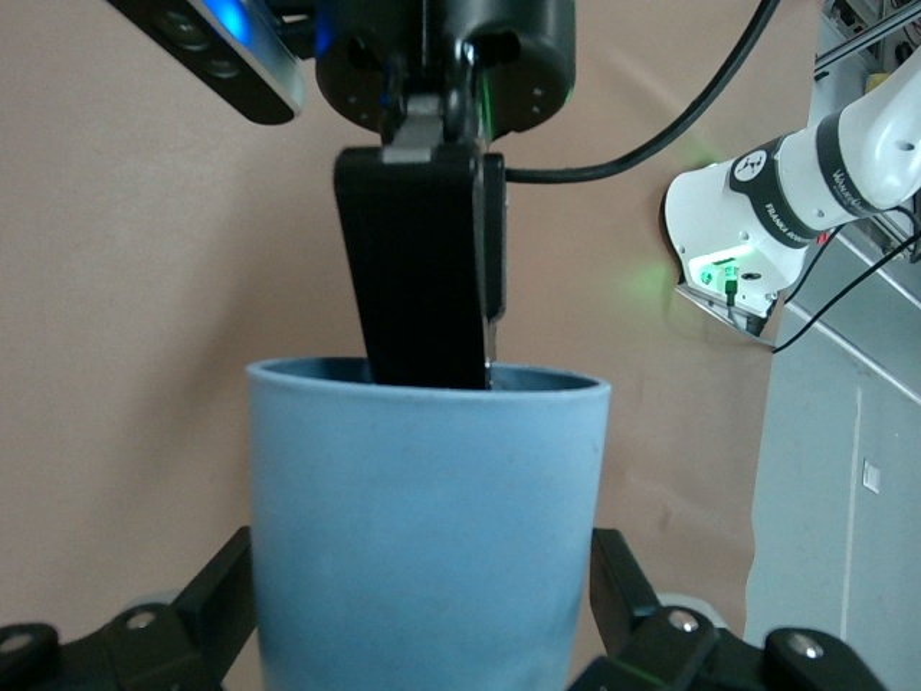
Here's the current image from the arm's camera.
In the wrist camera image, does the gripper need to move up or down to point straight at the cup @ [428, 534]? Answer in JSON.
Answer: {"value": "up"}
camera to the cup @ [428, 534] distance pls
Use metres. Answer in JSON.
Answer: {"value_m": 0.104}
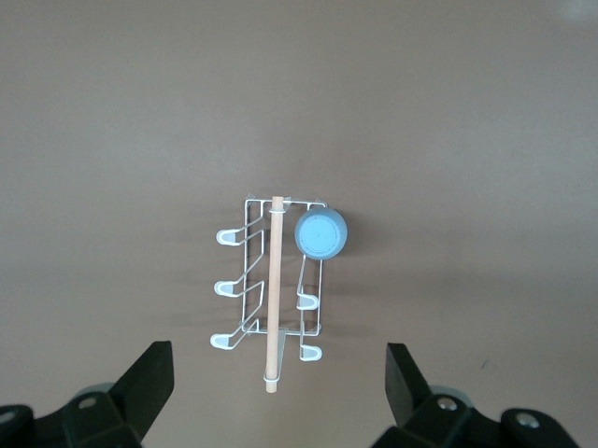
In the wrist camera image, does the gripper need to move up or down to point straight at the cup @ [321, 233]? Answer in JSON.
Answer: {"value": "up"}
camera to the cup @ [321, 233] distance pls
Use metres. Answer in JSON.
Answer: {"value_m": 0.448}
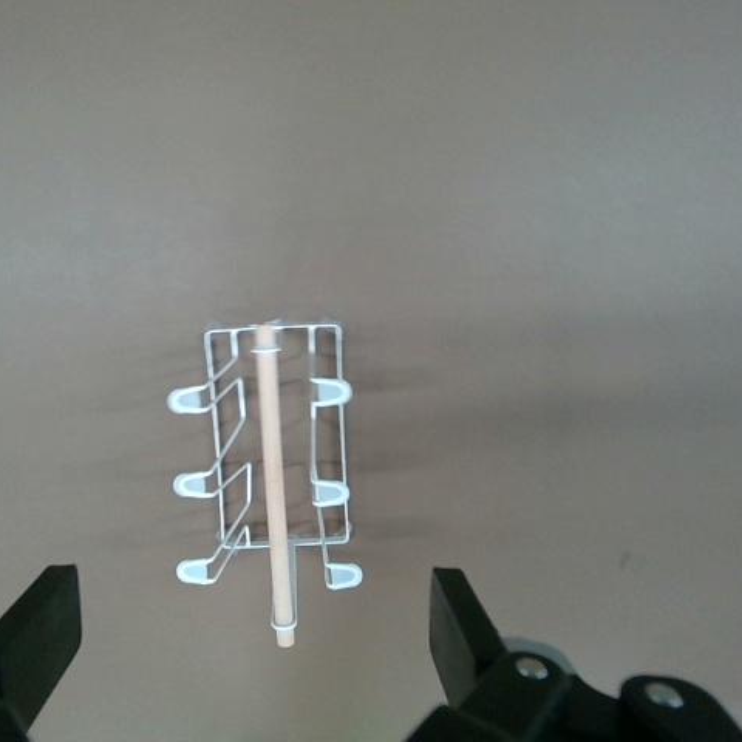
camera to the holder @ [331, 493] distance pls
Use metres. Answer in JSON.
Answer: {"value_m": 0.462}
